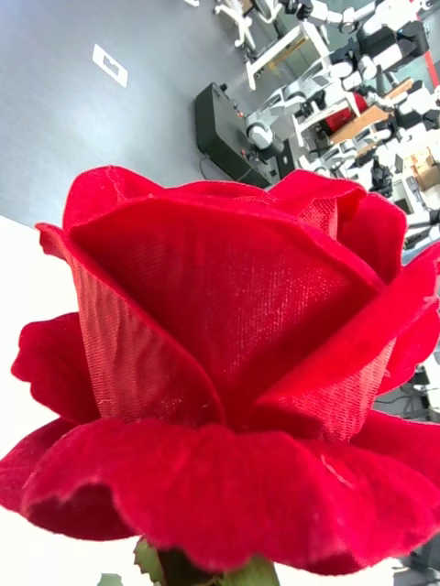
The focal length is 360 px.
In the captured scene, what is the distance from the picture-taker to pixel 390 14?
2019 millimetres

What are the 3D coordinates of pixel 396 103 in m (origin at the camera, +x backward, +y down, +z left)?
(-3.335, -1.789, -1.672)

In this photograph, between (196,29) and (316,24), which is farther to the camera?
(196,29)

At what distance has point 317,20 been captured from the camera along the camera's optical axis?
2.473m

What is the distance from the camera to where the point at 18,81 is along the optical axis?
1.511m

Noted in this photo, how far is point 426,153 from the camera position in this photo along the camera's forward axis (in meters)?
5.851

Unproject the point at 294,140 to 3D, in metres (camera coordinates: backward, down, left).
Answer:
(-4.577, -1.958, -0.980)

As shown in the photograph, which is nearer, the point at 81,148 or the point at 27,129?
the point at 27,129

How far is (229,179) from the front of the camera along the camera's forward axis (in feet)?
8.965

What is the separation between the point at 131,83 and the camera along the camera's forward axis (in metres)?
2.176

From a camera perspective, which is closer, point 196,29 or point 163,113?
point 163,113

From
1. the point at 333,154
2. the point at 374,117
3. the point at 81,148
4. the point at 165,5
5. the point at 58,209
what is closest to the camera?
the point at 58,209

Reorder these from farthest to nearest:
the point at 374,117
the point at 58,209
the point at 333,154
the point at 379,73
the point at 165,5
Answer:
the point at 374,117 > the point at 333,154 > the point at 165,5 > the point at 379,73 > the point at 58,209

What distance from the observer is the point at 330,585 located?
2.168 feet

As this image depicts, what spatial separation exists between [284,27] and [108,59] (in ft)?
10.422

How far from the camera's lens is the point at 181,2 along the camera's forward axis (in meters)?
3.369

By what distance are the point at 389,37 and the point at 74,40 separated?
1.751 m

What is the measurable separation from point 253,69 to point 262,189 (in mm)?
2328

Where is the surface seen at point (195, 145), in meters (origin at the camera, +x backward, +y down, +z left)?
(-2.526, -1.046, 0.157)

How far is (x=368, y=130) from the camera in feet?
11.538

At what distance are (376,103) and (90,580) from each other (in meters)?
4.213

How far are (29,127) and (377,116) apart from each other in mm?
4482

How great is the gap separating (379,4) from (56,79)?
1.868 m
